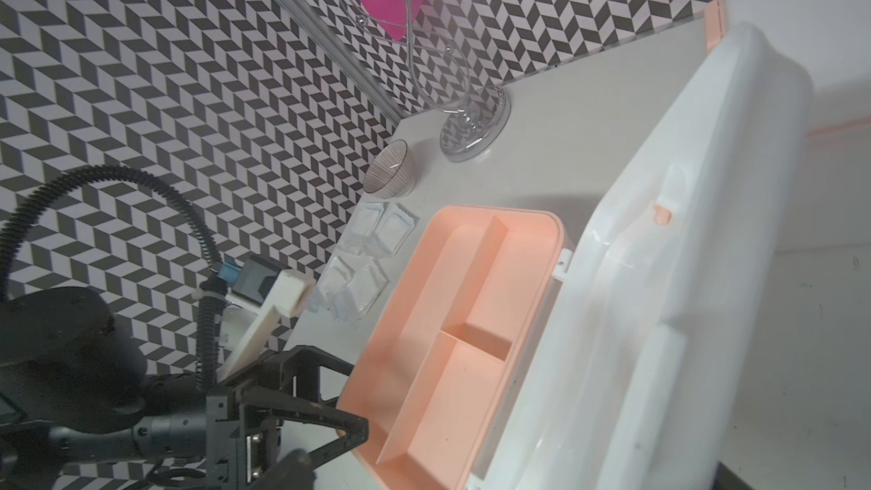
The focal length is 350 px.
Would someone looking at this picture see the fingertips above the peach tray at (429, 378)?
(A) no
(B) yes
(A)
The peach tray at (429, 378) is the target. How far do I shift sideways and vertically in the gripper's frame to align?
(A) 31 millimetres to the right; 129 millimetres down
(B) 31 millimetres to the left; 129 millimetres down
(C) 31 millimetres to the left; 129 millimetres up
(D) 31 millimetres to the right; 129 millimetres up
(B)
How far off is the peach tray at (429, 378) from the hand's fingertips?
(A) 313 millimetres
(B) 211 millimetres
(B)
